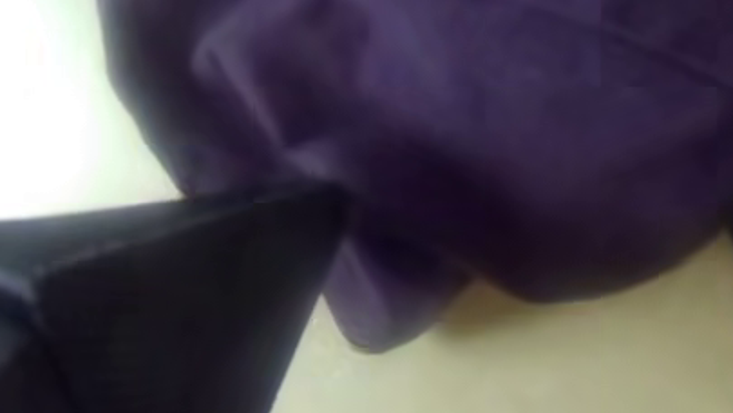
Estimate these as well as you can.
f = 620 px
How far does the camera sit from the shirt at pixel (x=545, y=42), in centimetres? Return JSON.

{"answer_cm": 9}

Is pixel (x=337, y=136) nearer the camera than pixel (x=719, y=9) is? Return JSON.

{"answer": false}

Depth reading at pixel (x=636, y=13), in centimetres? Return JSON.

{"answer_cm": 8}

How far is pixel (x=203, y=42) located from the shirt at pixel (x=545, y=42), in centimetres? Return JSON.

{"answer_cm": 8}

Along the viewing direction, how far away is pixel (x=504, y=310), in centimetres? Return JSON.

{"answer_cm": 14}

